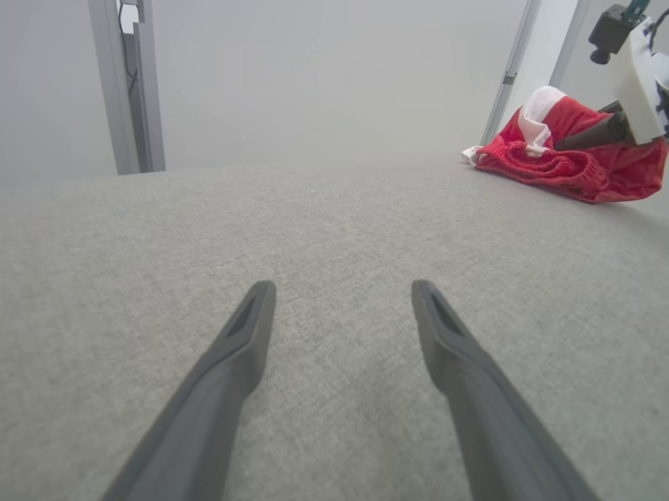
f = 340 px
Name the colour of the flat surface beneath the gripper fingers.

Light grey

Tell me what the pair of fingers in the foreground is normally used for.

They are used for grasping and holding objects.

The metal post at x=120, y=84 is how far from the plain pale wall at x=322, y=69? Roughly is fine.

0.32m

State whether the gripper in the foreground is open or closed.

Open

